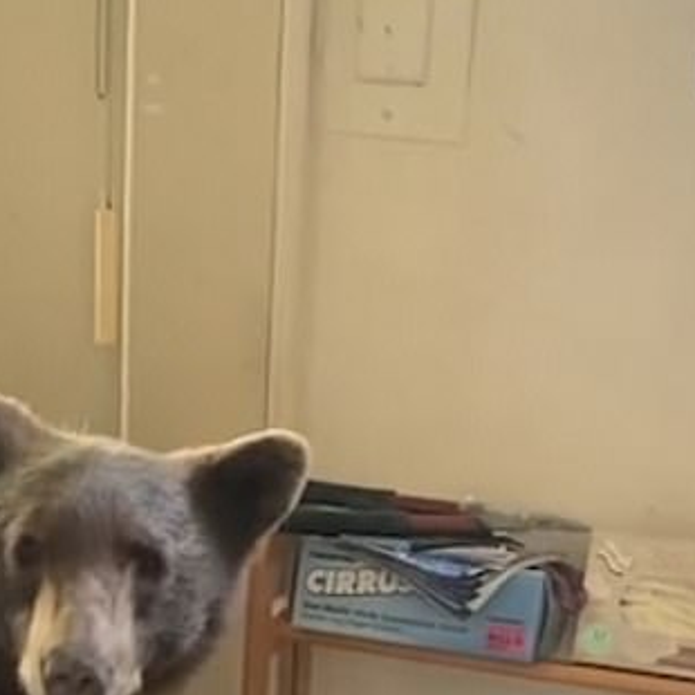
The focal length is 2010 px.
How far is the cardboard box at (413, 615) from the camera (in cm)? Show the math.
Edges: (292, 579), (576, 612)
Physical size ≈ 28.0 cm
Size in the image = √((576 − 292)² + (612 − 579)²) = 286 px
Distance from the camera = focal length × physical size / size in the image = 2010 × 28.0 / 286 = 196.8 cm
